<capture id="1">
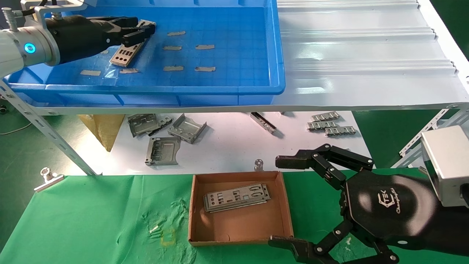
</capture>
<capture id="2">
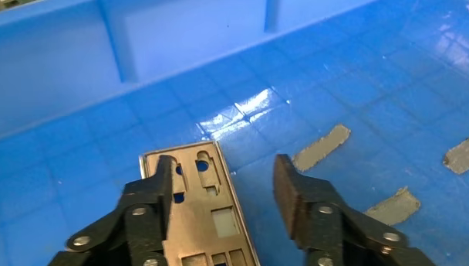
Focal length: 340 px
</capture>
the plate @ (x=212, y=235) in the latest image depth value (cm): 16.5
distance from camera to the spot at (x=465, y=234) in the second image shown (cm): 17.8
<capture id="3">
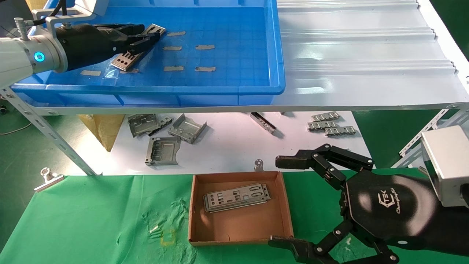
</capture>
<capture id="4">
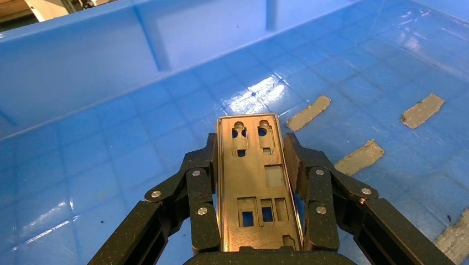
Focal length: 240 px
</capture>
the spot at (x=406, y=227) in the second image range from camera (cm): 17.7
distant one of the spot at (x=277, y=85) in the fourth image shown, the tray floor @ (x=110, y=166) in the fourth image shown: spot at (x=277, y=85) in the fourth image shown
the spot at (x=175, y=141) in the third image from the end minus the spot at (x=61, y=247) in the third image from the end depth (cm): 5.1
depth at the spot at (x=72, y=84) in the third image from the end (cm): 21.0
